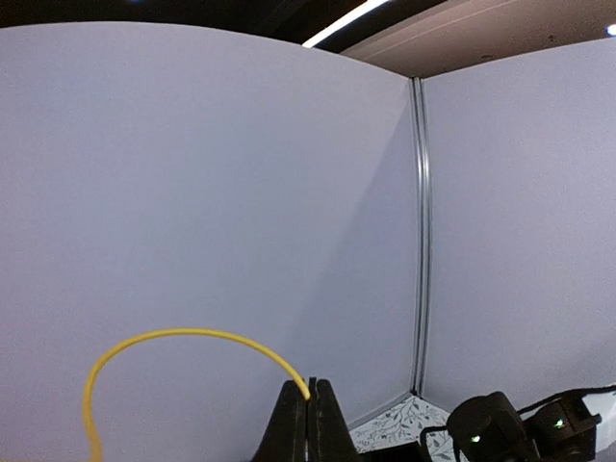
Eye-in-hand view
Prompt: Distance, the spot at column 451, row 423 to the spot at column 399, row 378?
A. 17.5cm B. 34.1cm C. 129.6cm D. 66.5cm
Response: D

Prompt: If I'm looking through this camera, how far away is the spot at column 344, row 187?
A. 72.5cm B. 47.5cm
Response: A

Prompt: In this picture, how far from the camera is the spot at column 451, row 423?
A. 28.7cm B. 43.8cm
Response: A

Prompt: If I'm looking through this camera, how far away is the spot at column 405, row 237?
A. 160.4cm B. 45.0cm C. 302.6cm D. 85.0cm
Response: D

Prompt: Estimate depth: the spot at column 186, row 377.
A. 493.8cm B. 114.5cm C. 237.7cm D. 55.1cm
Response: D

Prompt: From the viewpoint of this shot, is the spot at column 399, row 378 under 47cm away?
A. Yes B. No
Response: B

